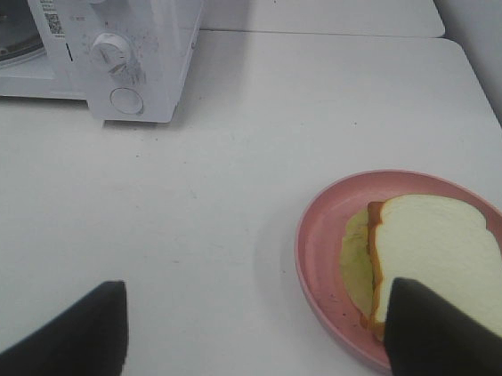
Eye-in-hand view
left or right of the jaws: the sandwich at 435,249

right

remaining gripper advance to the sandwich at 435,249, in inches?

8.5 inches

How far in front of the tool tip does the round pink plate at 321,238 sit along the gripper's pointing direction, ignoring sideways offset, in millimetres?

268 millimetres

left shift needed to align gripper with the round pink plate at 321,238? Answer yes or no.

no

